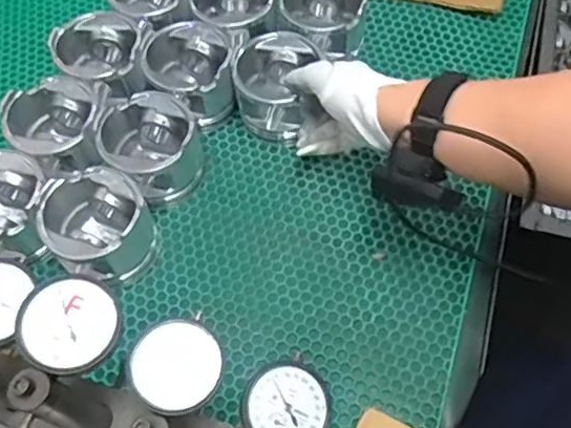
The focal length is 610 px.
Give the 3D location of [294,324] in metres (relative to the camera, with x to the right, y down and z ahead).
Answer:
(0.008, 0.104, 0.576)

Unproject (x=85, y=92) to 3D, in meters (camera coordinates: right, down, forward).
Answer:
(-0.205, -0.124, 0.633)

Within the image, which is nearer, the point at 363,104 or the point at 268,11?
the point at 363,104

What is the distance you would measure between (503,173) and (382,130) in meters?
0.12

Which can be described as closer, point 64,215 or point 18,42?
point 64,215

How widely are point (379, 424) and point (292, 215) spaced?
22.8 cm

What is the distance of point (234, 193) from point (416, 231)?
0.19 m

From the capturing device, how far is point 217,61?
67.8cm

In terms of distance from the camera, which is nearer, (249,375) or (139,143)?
(249,375)

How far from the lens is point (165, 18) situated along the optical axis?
0.70 m

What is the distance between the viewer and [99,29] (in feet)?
2.25

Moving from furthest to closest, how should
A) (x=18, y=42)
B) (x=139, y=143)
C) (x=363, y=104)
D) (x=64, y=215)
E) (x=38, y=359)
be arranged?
(x=18, y=42)
(x=139, y=143)
(x=64, y=215)
(x=363, y=104)
(x=38, y=359)

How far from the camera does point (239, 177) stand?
66.4 centimetres

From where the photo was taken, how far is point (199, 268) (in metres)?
0.61

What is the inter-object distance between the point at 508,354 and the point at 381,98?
0.25 meters

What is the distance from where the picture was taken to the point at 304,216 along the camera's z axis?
2.085 ft

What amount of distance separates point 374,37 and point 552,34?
0.81 meters

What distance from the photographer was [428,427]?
0.52 m

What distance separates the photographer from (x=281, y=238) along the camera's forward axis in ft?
2.05

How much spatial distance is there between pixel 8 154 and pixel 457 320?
45.6 centimetres

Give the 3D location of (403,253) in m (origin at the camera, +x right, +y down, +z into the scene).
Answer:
(0.119, 0.040, 0.616)

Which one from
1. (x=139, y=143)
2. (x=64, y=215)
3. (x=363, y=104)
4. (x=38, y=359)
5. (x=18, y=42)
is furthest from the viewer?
(x=18, y=42)

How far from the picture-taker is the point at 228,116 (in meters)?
0.71
